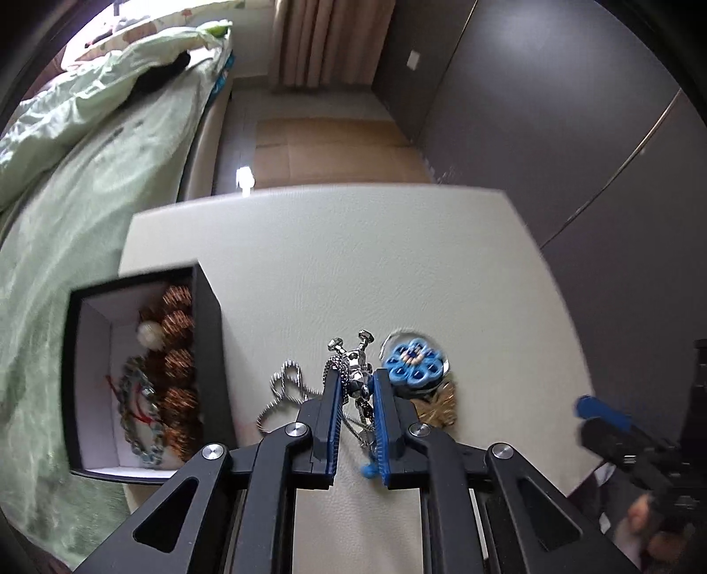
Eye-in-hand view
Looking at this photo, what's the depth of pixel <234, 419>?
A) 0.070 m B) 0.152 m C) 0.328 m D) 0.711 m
B
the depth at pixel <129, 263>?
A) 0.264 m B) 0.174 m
B
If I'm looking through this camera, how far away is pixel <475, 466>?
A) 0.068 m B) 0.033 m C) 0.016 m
A
